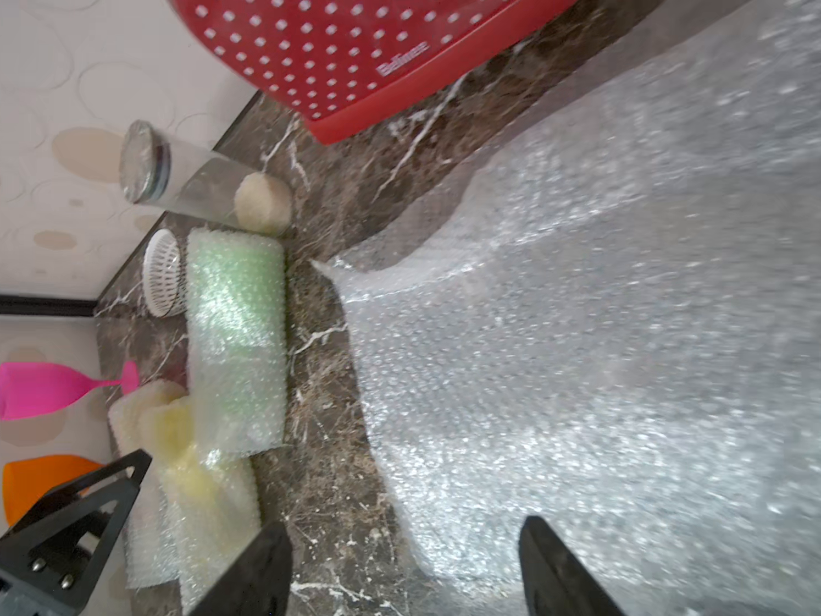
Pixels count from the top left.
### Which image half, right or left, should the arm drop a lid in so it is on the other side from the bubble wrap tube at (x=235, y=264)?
right

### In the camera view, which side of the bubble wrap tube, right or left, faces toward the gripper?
right

